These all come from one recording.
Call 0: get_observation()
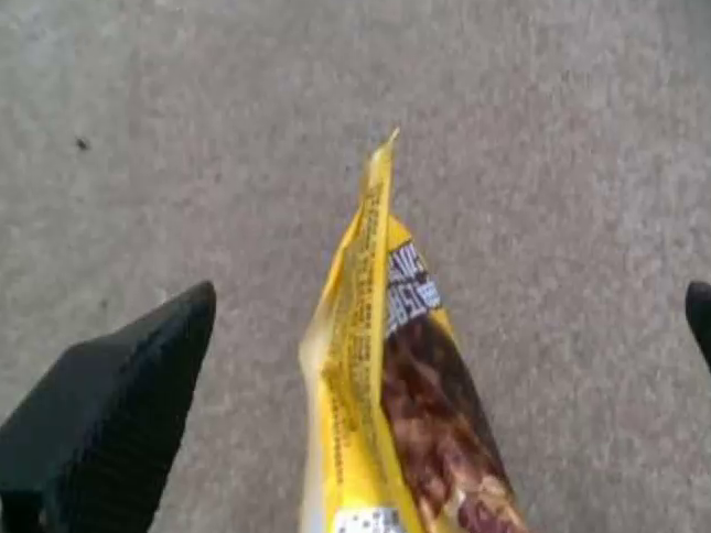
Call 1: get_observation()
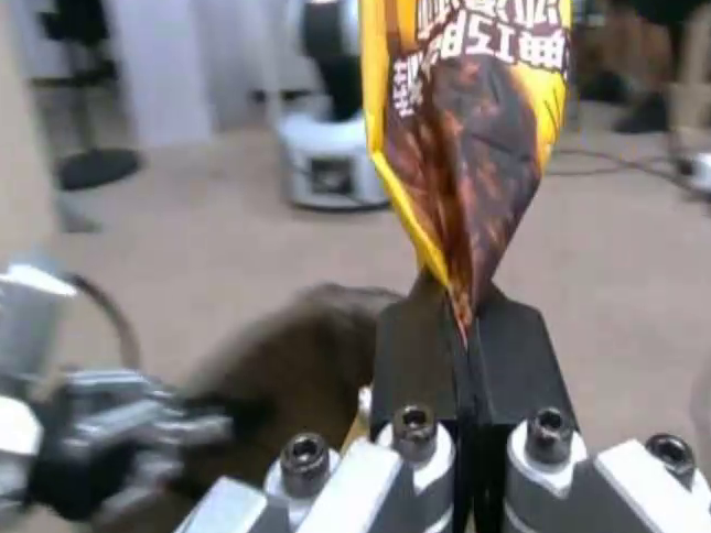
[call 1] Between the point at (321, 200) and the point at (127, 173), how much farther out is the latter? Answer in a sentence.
The additional distance from the camera to the point at (127, 173), beyond the point at (321, 200), is 46.1 centimetres.
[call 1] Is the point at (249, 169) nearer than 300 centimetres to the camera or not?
yes
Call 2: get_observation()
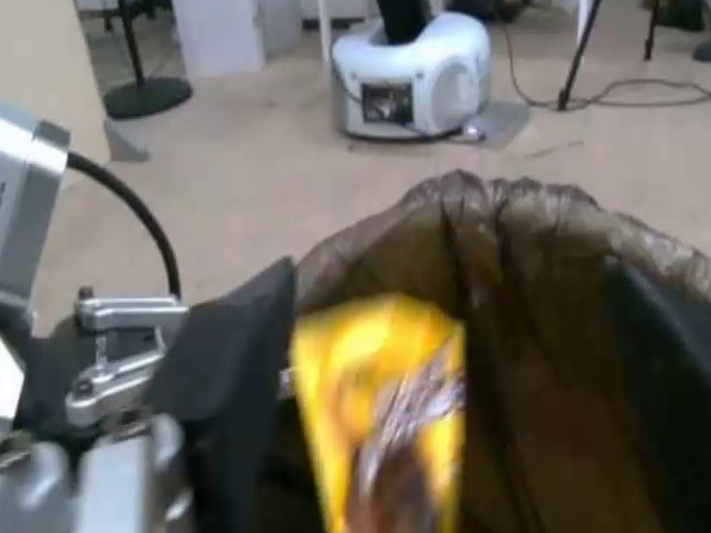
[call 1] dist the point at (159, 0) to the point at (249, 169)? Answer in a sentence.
The segment joining the point at (159, 0) and the point at (249, 169) has a length of 68.0 centimetres.
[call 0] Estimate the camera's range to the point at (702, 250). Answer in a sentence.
Along the camera's viewing axis, the point at (702, 250) is 20.8 centimetres out.
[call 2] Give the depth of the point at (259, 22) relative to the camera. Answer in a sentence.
In camera coordinates, the point at (259, 22) has a depth of 241.3 centimetres.
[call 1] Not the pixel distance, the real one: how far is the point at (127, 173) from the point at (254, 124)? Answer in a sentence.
The actual distance between the point at (127, 173) and the point at (254, 124) is close to 64.5 centimetres.
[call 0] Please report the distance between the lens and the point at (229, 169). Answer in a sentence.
As far as I can tell, the point at (229, 169) is 24.1 centimetres from the camera.
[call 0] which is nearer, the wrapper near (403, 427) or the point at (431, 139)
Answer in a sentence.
Of the wrapper near (403, 427) and the point at (431, 139), the camera is closer to the wrapper near (403, 427).
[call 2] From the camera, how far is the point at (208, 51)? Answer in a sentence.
The distance from the camera to the point at (208, 51) is 243.7 centimetres.
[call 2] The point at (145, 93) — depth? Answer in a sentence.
The estimated depth of the point at (145, 93) from the camera is 225.0 centimetres.
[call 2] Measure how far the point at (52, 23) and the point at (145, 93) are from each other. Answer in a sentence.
In the real scene, the point at (52, 23) and the point at (145, 93) are separated by 64.0 centimetres, point to point.
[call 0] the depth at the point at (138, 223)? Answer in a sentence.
Relative to the camera, the point at (138, 223) sits at a depth of 23.5 centimetres.
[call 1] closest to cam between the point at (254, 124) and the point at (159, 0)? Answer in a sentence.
Looking at the point at (254, 124) and the point at (159, 0), the camera sits closer to the point at (159, 0).
